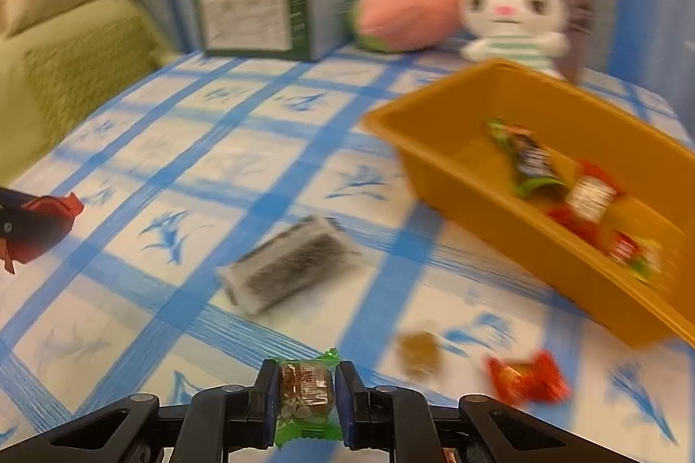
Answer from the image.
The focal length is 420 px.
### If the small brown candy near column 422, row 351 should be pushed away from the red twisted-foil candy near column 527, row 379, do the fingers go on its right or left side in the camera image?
right

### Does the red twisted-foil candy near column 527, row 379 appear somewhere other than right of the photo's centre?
no

